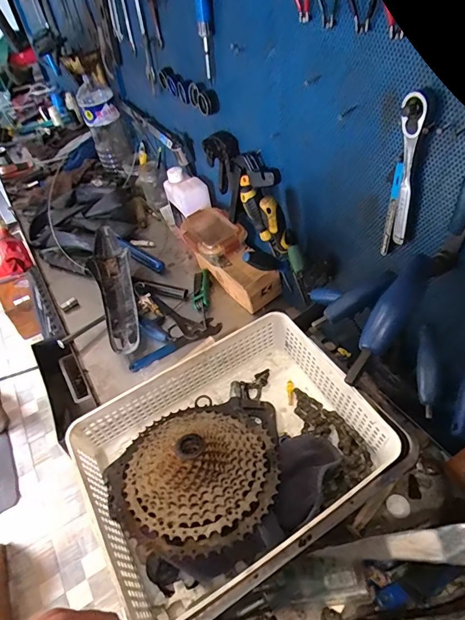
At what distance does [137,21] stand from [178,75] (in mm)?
222

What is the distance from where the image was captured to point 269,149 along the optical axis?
647 mm

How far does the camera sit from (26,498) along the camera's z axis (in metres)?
1.443

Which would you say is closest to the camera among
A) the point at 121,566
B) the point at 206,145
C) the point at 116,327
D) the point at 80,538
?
the point at 121,566

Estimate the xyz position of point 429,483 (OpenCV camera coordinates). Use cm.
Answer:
(27.7, 24.4, 55.6)

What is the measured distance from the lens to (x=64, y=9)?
124.3cm

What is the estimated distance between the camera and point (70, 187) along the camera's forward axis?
3.865 feet

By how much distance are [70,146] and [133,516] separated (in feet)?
4.434

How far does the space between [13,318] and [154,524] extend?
1.794 meters

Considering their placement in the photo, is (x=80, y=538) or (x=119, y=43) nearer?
(x=119, y=43)

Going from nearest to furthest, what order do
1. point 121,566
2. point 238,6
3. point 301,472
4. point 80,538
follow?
point 121,566 < point 301,472 < point 238,6 < point 80,538

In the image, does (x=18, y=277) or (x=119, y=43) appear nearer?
(x=119, y=43)

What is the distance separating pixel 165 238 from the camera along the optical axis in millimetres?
1035

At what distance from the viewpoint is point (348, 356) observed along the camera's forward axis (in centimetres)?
72.1

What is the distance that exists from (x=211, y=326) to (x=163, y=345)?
4.09 inches

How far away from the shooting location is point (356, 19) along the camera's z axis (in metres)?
0.407

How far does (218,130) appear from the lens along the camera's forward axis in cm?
73.7

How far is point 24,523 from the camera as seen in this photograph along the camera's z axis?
137.8 cm

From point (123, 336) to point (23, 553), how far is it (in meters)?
1.036

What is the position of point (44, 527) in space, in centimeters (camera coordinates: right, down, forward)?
(-65.0, 74.9, 136.4)

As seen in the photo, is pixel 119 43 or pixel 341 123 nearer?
pixel 341 123

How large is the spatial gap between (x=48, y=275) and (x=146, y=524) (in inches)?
29.43

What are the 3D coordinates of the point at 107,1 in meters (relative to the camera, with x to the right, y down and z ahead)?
(-0.279, -0.690, 0.884)
